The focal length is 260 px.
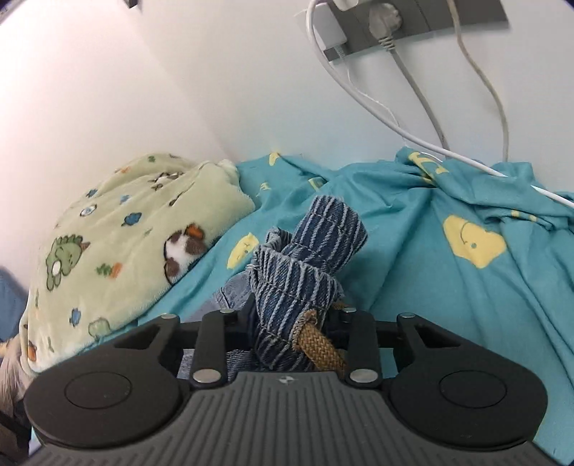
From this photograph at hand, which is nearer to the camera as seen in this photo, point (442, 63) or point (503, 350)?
point (503, 350)

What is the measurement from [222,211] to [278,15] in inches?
12.85

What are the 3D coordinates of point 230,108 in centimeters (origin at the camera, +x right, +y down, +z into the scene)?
(-17.1, -36.1, 71.2)

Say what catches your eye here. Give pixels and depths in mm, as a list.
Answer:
- socket strip (423, 22): 162 mm
- tan woven drawstring (319, 344): 86 mm

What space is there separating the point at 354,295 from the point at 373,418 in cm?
18.7

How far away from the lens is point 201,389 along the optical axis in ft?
0.169

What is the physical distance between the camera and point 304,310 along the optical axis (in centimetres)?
9.4

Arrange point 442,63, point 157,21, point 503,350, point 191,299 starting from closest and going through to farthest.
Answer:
point 503,350, point 442,63, point 191,299, point 157,21

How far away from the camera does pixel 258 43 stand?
0.377 metres

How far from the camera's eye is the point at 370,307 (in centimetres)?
20.8

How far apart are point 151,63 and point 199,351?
1.254 meters

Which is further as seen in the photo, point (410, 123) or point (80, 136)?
point (80, 136)

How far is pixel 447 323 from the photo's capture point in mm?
160

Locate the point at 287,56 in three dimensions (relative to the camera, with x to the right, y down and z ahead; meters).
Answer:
(-0.001, -0.276, 0.356)

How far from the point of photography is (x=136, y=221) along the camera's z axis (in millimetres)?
573

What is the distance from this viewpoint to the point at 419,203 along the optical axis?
0.835 ft

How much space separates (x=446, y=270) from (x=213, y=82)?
73.3 centimetres

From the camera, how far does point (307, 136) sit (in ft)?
1.664
